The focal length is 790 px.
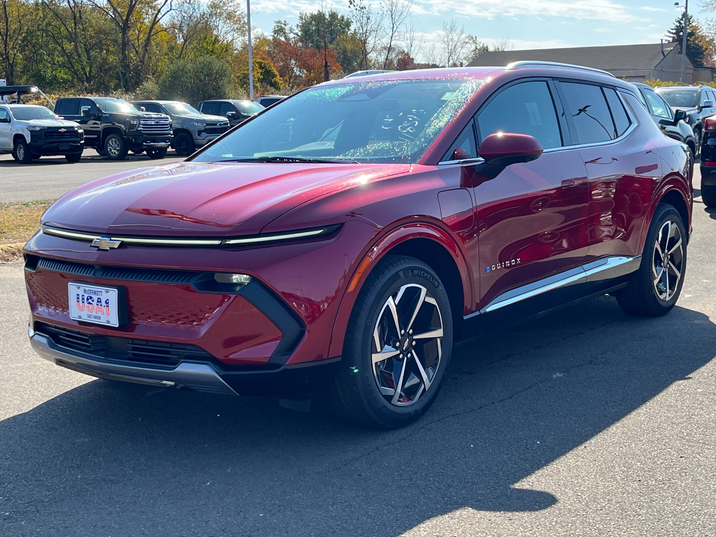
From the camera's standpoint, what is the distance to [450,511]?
2.99 meters

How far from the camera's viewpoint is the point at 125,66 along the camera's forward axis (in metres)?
57.2

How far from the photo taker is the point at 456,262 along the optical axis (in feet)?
13.0

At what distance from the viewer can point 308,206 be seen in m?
3.34

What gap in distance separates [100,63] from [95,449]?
61.3 metres

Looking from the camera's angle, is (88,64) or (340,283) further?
(88,64)

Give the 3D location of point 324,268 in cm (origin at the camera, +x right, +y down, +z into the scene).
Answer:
(-14, 0, 330)

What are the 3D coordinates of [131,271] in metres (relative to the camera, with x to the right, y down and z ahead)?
(-0.95, 0.01, 3.33)

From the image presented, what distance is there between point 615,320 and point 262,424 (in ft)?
10.5

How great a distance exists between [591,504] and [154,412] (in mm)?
2211

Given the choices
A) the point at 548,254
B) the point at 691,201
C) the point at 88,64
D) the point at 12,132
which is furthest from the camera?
the point at 88,64

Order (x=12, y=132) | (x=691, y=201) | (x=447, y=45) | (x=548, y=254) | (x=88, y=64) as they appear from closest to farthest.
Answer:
(x=548, y=254) < (x=691, y=201) < (x=12, y=132) < (x=447, y=45) < (x=88, y=64)

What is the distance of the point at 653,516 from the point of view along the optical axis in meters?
2.94

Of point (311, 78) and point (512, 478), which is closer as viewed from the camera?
point (512, 478)

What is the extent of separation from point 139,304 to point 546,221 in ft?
7.79

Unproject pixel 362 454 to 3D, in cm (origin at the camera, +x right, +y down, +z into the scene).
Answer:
(2, 83, 352)

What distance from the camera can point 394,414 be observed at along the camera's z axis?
12.2 ft

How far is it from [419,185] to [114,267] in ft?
4.80

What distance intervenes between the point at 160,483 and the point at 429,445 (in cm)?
120

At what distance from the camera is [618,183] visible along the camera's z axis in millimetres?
5195

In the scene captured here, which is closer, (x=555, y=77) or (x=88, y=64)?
(x=555, y=77)

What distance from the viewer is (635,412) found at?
4036mm

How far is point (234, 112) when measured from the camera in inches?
1133
